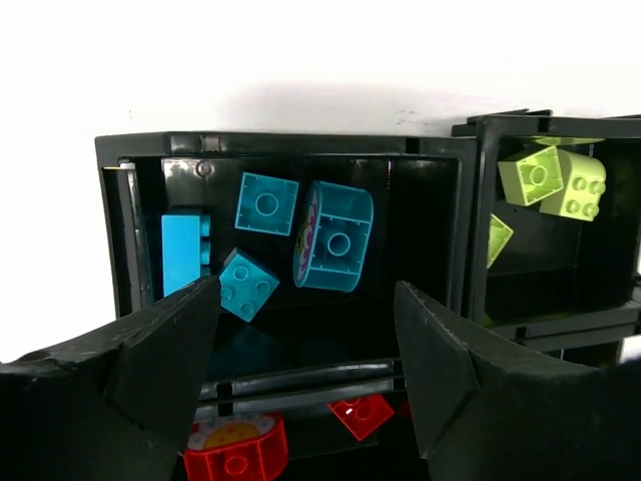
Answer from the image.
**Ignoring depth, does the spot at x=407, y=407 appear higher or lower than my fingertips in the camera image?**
lower

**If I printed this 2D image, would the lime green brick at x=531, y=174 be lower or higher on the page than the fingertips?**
higher

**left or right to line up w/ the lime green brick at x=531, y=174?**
right

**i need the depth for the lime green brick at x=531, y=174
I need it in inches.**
10.3 in

